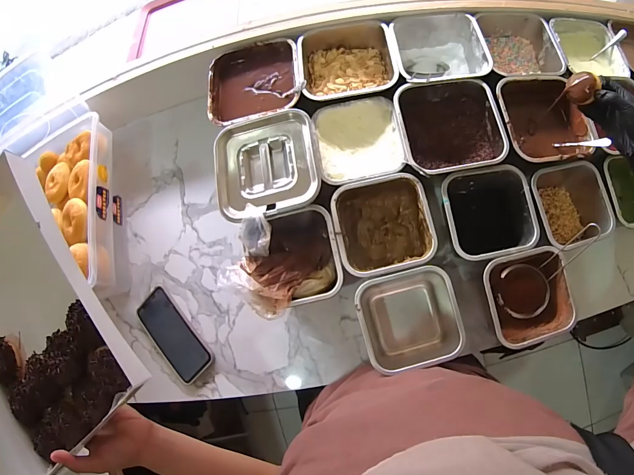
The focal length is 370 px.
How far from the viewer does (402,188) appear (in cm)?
51.5

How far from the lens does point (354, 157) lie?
1.614 ft

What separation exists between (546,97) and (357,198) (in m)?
0.321

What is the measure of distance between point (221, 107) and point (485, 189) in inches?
16.02

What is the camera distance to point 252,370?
53.0cm

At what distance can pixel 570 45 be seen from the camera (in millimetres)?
476

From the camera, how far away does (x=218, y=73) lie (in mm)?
526

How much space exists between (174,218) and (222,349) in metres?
0.224

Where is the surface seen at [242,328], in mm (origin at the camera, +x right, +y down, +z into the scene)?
(-117, 133, 545)

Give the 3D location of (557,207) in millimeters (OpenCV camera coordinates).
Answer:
(362, -47, 481)

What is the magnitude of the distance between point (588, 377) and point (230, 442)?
4.471 feet

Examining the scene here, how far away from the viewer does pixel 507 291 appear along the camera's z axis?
470mm

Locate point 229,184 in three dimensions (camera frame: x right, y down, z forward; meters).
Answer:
(-0.115, -0.067, 0.473)

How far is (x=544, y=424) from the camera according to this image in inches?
8.12

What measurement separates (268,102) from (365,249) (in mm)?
252

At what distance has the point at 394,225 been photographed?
1.663 feet

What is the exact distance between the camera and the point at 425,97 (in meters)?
0.490
